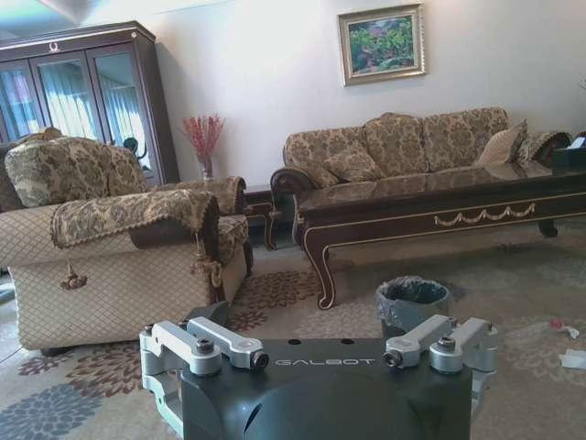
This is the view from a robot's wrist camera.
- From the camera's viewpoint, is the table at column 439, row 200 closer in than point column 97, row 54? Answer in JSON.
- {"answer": true}
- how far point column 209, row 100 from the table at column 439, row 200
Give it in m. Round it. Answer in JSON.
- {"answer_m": 2.7}
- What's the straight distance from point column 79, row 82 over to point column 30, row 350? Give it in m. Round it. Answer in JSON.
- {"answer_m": 2.6}
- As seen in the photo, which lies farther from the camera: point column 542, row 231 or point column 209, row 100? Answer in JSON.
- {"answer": "point column 209, row 100"}
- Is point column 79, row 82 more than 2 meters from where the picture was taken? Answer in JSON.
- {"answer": true}
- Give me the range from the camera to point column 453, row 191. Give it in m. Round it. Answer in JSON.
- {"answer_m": 1.6}
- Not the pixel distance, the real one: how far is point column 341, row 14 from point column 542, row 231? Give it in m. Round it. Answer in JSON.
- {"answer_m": 2.6}
